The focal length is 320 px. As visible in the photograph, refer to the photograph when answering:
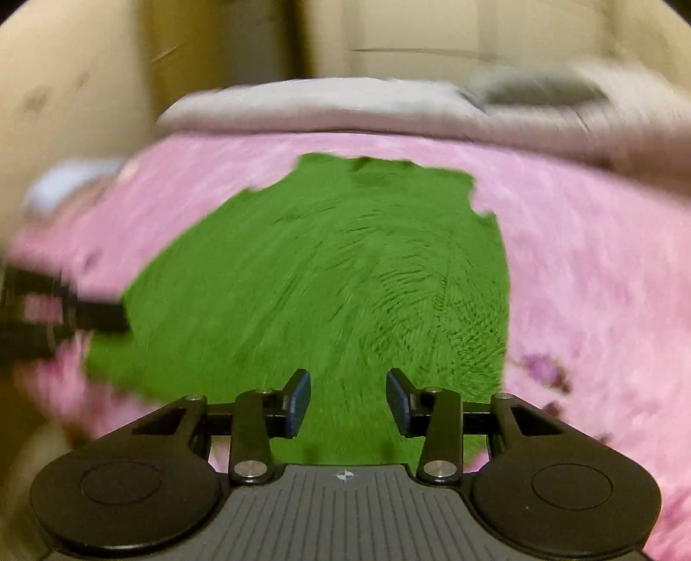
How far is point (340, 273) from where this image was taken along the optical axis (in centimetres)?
30.7

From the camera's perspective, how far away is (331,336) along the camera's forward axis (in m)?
0.250

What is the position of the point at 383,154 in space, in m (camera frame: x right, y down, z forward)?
(0.071, -0.281, 0.581)

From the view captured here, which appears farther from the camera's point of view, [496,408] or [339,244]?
[339,244]

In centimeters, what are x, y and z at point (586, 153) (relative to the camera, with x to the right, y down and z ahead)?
(52.6, -32.0, 51.2)

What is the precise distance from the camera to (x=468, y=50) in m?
1.199

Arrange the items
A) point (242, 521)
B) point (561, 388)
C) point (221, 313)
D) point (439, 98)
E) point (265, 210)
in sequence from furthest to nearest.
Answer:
point (439, 98) > point (265, 210) > point (221, 313) > point (561, 388) > point (242, 521)

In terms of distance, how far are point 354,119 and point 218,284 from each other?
576 mm

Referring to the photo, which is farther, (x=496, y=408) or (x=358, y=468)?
(x=496, y=408)

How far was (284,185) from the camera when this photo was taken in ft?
1.568

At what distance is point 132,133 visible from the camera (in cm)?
125.5

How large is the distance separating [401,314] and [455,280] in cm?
7.0

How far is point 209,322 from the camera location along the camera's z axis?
267mm

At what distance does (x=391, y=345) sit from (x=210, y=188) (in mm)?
478

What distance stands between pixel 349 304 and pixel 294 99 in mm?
695

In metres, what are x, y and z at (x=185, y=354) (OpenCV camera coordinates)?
(-0.132, 0.045, 0.242)

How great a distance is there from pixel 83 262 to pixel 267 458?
51.9 centimetres

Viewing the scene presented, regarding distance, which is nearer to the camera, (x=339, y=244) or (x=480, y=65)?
(x=339, y=244)

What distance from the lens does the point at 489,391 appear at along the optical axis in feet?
0.669

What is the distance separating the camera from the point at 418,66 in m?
1.355

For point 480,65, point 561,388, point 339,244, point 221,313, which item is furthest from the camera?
point 480,65

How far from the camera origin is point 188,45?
116.3 centimetres

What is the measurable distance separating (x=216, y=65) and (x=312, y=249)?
1.766m
